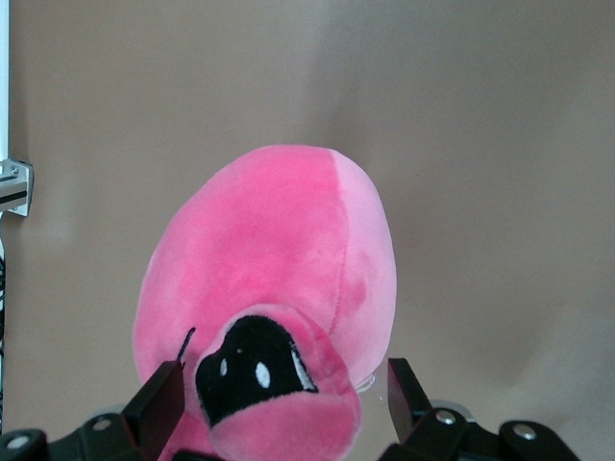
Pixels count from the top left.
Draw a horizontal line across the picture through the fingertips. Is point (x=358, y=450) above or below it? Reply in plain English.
Point (x=358, y=450) appears below the fingertips in the picture.
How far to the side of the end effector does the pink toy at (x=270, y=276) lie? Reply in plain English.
0.5 centimeters to the left to line up with the pink toy at (x=270, y=276).
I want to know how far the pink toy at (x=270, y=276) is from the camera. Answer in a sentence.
It's about 15.2 centimeters away.
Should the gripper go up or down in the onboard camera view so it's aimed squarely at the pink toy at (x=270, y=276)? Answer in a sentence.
Shift up, then it points at the pink toy at (x=270, y=276).
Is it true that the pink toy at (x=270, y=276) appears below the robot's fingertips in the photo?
No.
